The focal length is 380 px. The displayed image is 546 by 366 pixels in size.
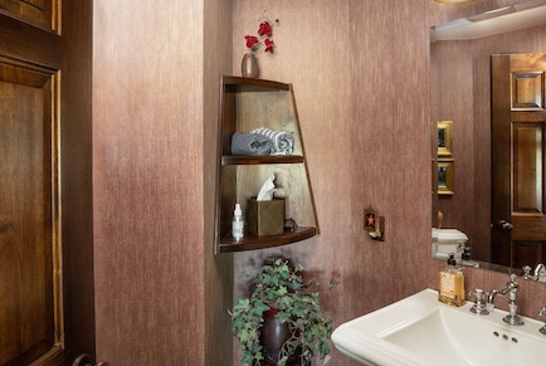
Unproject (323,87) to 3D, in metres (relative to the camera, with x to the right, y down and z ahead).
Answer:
(0.24, -0.46, 1.79)

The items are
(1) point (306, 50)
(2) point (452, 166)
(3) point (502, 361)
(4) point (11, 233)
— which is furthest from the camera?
(1) point (306, 50)

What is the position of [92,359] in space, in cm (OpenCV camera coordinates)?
(-45, 43, 94)

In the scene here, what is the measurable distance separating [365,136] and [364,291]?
27.4 inches

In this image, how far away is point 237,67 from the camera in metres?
1.81

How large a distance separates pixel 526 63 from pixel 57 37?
140 cm

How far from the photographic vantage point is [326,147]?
1817 millimetres

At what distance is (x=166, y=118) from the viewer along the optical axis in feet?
4.13

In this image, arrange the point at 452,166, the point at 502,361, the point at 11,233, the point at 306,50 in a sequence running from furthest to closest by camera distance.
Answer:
the point at 306,50 → the point at 452,166 → the point at 502,361 → the point at 11,233

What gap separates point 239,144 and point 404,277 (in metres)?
0.87

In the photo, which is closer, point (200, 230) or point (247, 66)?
point (200, 230)

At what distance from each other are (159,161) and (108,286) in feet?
1.58

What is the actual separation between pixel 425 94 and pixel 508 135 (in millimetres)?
317

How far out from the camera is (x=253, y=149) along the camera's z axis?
1539mm

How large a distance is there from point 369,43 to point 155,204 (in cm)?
115

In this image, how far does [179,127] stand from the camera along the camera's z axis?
126 cm

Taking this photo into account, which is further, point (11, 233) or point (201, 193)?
point (201, 193)

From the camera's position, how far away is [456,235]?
1486 millimetres

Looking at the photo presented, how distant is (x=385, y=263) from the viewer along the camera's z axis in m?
1.69

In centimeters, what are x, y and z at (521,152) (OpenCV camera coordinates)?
(80, -11, 130)

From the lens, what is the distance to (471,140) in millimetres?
1424

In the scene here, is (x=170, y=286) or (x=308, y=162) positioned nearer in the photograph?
(x=170, y=286)

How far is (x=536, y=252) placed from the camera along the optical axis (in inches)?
51.7
